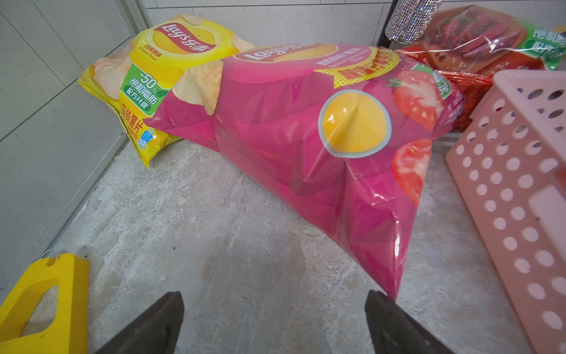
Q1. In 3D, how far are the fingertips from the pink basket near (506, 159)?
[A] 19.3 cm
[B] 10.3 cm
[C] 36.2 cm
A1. [A]

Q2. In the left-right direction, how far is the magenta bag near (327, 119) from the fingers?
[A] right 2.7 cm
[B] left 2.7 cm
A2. [A]

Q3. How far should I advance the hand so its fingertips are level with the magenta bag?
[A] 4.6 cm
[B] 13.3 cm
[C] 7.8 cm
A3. [A]

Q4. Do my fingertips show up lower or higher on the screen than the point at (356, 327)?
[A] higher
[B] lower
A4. [A]

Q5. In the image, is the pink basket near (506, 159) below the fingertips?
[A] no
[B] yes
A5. [A]

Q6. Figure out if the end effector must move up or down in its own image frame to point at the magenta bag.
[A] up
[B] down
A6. [A]

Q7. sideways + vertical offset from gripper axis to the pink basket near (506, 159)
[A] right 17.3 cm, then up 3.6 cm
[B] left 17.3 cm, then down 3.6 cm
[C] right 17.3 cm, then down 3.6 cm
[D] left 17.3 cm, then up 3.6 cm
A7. [A]

